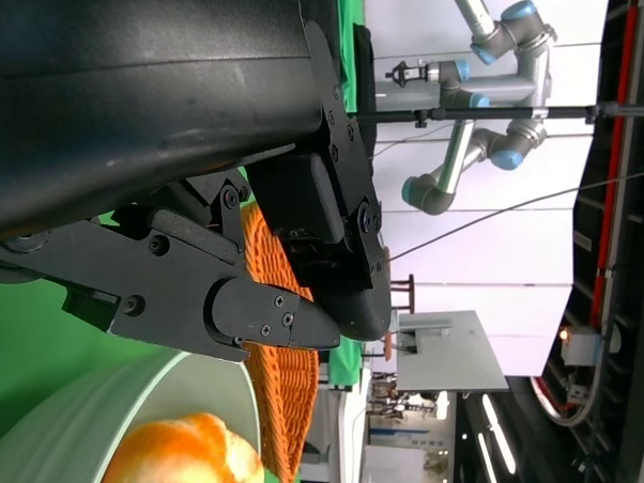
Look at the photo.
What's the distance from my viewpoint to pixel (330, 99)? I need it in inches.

Its depth is about 4.6 in.

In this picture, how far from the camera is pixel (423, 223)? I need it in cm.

226.7 cm from the camera.

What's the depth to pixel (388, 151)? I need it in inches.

82.7 in.

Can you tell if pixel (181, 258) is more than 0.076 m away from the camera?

Yep.

